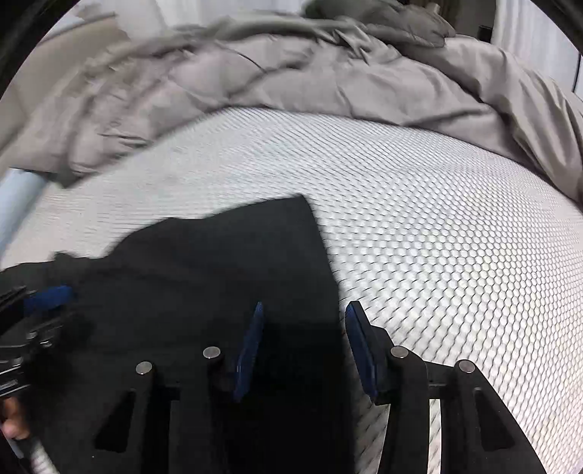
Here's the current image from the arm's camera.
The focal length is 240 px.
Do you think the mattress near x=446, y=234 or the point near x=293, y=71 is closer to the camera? It looks like the mattress is nearer.
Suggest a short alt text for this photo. Gripper at a dark cloth on a bed
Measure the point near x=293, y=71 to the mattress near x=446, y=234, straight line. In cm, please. Around 39.3 centimeters.
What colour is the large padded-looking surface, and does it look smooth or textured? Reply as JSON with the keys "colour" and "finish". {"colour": "white", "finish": "textured"}
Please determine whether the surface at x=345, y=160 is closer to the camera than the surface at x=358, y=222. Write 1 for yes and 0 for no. 0
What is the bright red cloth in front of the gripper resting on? The cloth in front of the gripper is dark, nearly black, not bright red, and it lies on a white textured surface.
